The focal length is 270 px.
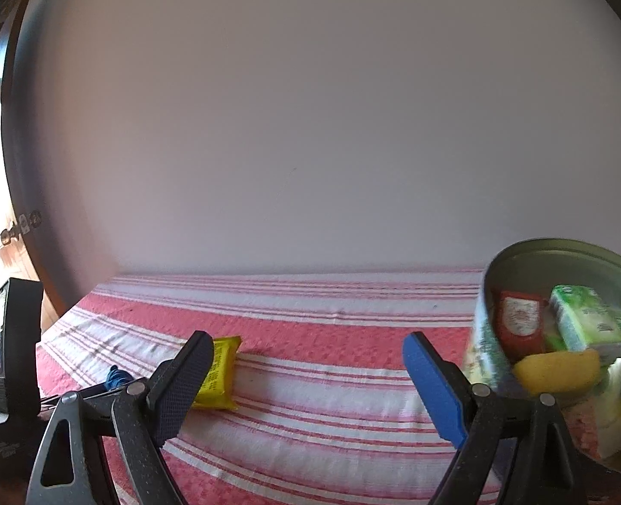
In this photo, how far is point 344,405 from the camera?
171 millimetres

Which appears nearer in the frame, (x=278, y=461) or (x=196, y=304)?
(x=278, y=461)

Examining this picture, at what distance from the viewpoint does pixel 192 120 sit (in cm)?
27.9

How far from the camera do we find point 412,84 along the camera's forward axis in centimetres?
20.1

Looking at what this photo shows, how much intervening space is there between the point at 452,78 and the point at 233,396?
1.135 feet

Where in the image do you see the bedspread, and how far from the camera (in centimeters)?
[326,395], 18.2 centimeters

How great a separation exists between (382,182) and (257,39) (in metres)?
0.21

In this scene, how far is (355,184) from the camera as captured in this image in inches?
10.51

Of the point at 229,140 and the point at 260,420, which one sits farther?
the point at 229,140

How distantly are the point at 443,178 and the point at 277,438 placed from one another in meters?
0.27

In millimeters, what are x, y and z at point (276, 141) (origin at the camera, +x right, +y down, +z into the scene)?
(-36, -120, 268)

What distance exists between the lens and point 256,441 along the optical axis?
0.15 meters

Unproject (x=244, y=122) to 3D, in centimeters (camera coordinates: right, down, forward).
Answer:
(-7.3, -14.5, 26.6)

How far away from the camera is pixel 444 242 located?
0.27 metres

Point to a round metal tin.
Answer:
(562,262)

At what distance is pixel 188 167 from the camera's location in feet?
1.02

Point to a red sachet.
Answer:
[519, 322]

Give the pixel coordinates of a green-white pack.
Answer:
[588,322]

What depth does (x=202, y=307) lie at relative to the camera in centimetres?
31.9

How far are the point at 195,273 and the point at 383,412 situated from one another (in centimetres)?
34.6

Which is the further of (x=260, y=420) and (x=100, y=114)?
(x=100, y=114)
